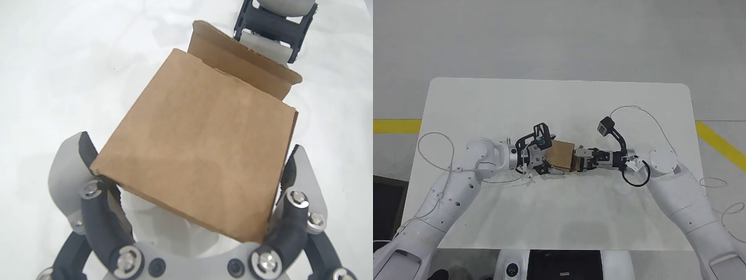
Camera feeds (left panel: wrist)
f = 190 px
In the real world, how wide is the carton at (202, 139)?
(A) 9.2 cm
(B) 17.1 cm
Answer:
A
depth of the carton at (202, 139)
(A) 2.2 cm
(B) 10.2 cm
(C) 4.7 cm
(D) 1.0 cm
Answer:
B
